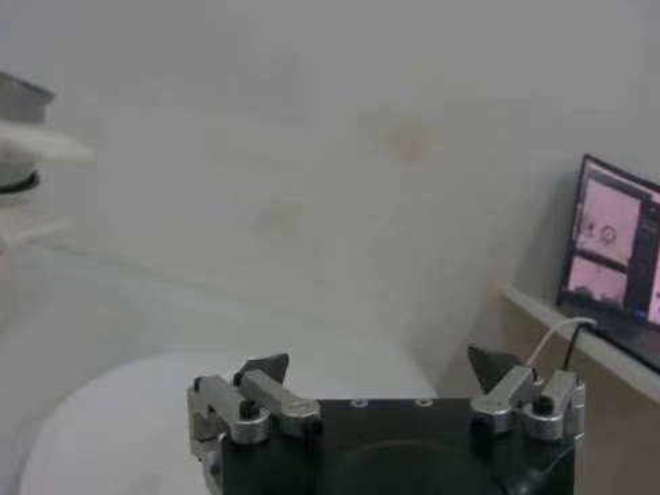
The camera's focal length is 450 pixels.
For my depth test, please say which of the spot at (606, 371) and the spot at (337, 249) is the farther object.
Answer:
The spot at (337, 249).
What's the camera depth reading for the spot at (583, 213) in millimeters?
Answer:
689mm.
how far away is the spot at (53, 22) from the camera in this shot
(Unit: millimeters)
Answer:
623mm.
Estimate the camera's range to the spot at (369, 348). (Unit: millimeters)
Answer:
693mm.
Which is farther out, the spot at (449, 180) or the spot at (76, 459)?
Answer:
The spot at (449, 180).
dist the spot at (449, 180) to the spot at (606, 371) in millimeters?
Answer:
362mm.
